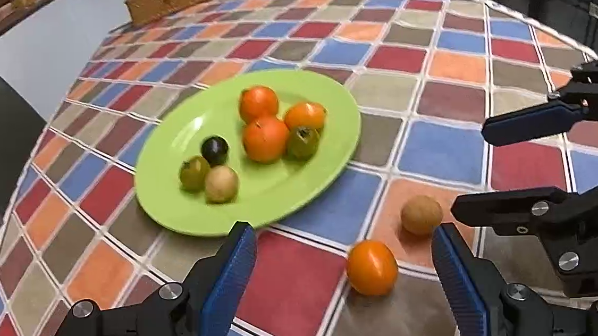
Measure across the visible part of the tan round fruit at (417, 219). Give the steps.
Physical size ≈ 2.8 cm
Endpoints: (407, 233), (433, 198)
Apparent size = √((433 - 407)² + (233 - 198)²) = 44 px
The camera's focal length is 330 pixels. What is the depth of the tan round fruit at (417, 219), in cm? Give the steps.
Depth = focal length × physical size / apparent size = 330 × 2.8 / 44 = 21.0 cm
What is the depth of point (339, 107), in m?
0.30
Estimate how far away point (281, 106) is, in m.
0.34
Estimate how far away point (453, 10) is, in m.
0.52
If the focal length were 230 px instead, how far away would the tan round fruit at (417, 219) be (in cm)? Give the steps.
Depth = focal length × physical size / apparent size = 230 × 2.8 / 44 = 14.6 cm
